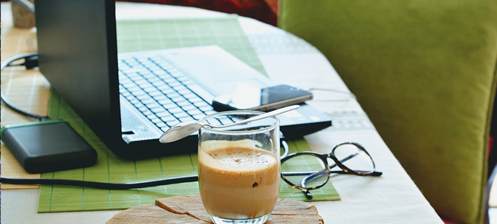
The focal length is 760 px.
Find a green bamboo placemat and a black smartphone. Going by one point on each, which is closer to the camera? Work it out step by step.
Green bamboo placemat: at (159, 163), depth: about 85.9 cm
Black smartphone: at (262, 98), depth: about 95.7 cm
Compare the depths: 85.9 < 95.7
Closer: green bamboo placemat
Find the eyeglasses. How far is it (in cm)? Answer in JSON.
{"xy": [320, 166], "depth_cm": 86.9}
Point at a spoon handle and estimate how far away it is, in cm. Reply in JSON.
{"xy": [259, 116], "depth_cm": 70.7}
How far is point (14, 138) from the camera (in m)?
0.86
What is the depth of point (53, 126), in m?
0.90
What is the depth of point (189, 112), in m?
0.92
